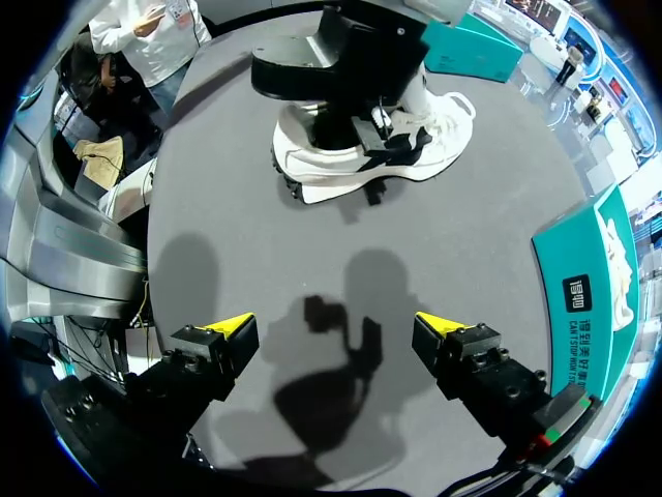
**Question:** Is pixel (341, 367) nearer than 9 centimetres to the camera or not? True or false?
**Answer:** False

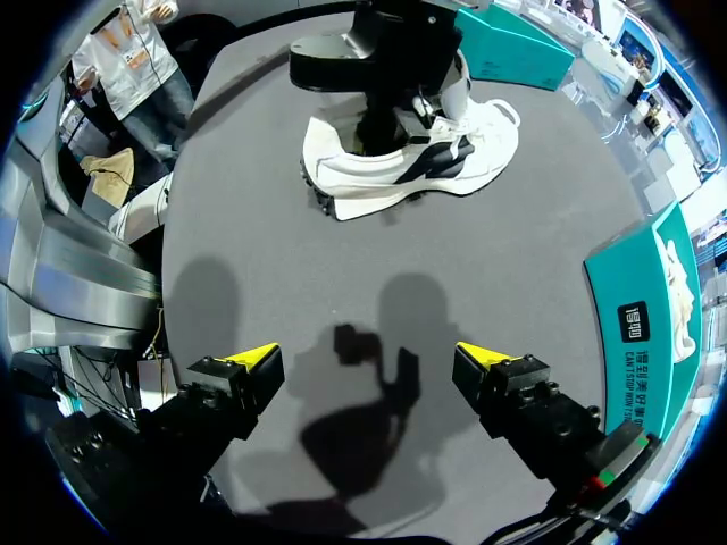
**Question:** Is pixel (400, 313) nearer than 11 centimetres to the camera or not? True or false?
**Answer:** False

